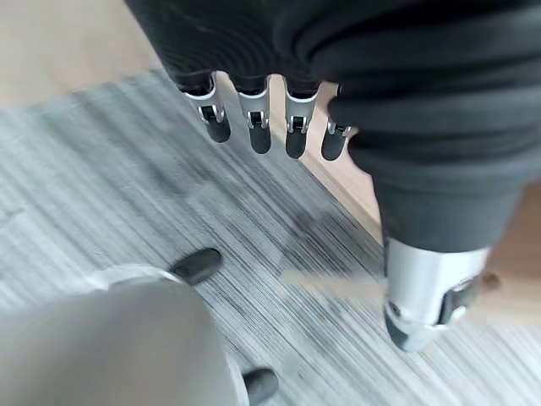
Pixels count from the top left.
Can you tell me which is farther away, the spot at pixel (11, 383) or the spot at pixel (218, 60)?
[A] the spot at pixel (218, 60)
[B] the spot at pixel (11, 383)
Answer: [B]
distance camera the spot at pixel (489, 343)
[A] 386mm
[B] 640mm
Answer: [B]
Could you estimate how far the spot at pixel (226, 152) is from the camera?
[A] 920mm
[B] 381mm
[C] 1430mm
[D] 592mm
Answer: [D]
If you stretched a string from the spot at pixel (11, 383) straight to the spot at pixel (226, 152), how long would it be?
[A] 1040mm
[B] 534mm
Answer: [B]
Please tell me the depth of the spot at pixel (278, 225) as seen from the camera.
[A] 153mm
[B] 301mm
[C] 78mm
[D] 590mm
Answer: [D]
